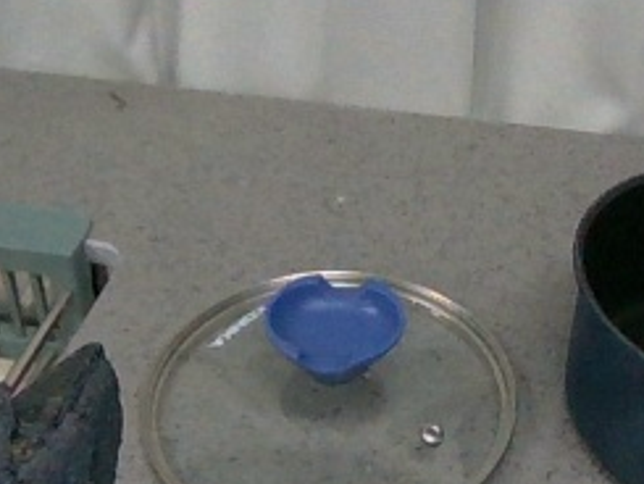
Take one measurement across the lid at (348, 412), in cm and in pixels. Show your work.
Physical size ~ 16.8 cm
Opposite edges: (148, 412), (513, 412)
Size in the image = 513 - 148 = 365 px
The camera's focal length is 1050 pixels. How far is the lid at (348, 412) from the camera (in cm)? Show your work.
Depth = focal length * physical size / size in the image = 1050 * 16.8 / 365 = 48.3 cm
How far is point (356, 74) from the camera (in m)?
0.715
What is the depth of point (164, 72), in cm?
74.3
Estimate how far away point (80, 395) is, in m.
0.088
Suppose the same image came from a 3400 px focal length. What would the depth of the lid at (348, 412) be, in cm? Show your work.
Depth = focal length * physical size / size in the image = 3400 * 16.8 / 365 = 156.5 cm
